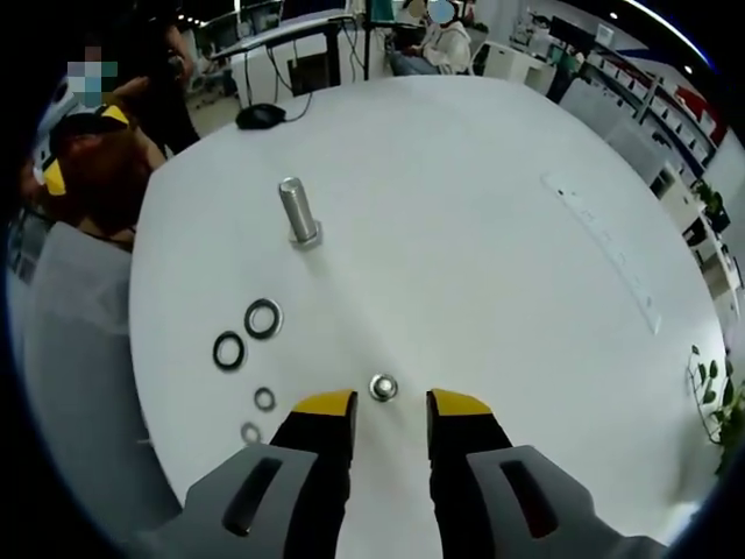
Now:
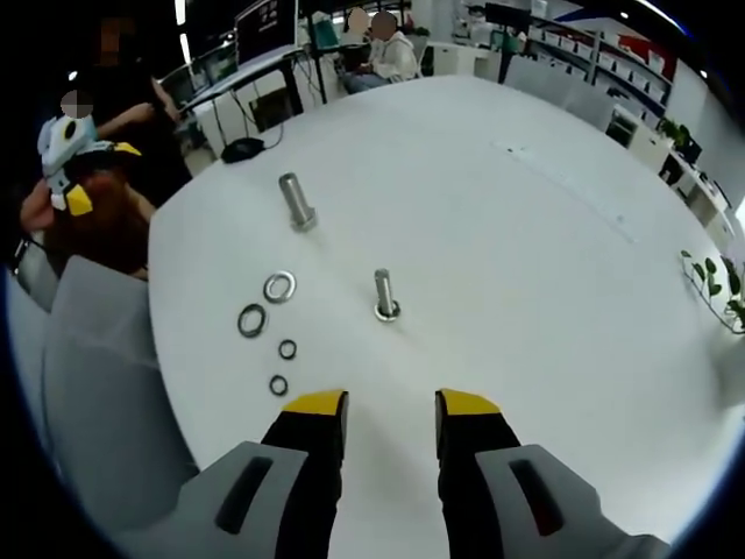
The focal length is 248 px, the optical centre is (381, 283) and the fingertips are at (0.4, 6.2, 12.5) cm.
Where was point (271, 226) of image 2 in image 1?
[268, 234]
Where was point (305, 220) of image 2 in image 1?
[307, 238]
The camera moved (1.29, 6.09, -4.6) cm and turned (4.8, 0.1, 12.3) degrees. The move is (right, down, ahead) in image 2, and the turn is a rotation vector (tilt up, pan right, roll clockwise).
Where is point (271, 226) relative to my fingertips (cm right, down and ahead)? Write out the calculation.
In image 1: (268, 234)
Lens distortion: small
Corrected for the turn = (268, 234) rotated by (-4.8, -0.1, -12.3) degrees = (263, 280)
Parallax in y = 280 − 226 = 54 px
Pixels from centre = 280 − 283 = -3 px
Depth = (focal length × move down − pixels from centre × move ahead) / parallax = (248 × 6.09 − (-3) × (-4.6)) / 54 = (1510.32 − 13.8) / 54 = 1496.52 / 54 = 27.7 cm
Right of the camera ≈ -13.5 cm
Down from the camera ≈ -7.0 cm
Offset = (right, down, depth) − fingertips = (-13.5, -7.0, 27.7) − (0.4, 6.2, 12.5) = (-13.9, -13.2, 15.2) cm
Would closing now pinch that exact spot? no
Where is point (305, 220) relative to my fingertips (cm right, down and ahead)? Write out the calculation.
In image 1: (307, 238)
Lens distortion: small
Corrected for the turn = (307, 238) rotated by (-4.8, -0.1, -12.3) degrees = (302, 276)
Parallax in y = 276 − 220 = 56 px
Pixels from centre = 276 − 283 = -7 px
Depth = (focal length × move down − pixels from centre × move ahead) / parallax = (248 × 6.09 − (-7) × (-4.6)) / 56 = (1510.32 − 32.2) / 56 = 1478.12 / 56 = 26.4 cm
Right of the camera ≈ -8.6 cm
Down from the camera ≈ -7.1 cm
Offset = (right, down, depth) − fingertips = (-8.6, -7.1, 26.4) − (0.4, 6.2, 12.5) = (-9.0, -13.3, 13.9) cm
Would closing now pinch that exact spot? no
